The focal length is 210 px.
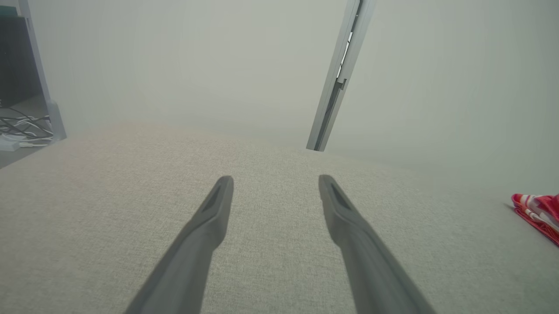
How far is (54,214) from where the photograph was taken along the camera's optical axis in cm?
20.9

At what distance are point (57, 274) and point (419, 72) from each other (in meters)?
0.845

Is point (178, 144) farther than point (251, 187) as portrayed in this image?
Yes

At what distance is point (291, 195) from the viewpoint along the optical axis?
30.1 cm

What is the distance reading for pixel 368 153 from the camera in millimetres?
780

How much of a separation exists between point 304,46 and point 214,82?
29.3 cm

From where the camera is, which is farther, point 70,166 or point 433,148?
point 433,148

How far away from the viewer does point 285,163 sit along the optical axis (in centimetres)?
38.3

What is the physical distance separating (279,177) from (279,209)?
0.242ft

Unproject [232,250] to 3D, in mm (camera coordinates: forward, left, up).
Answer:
(211, 45, -95)

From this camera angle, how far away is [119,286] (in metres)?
0.165

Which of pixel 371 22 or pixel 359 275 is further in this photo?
pixel 371 22

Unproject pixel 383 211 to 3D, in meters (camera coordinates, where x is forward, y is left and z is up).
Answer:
(0.306, -0.150, -0.083)

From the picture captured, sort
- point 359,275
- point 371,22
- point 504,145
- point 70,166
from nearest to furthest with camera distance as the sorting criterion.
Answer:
point 359,275, point 70,166, point 371,22, point 504,145

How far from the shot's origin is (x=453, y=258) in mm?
251

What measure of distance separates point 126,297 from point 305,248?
0.526 ft

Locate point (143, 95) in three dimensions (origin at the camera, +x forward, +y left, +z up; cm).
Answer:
(69.9, 44.0, 19.1)

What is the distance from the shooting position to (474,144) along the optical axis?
0.730 m

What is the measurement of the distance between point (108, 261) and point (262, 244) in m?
0.136

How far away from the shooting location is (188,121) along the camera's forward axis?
741mm

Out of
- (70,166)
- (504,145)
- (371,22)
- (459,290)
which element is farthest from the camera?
(504,145)

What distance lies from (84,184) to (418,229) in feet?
1.403

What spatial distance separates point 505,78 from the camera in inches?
24.49
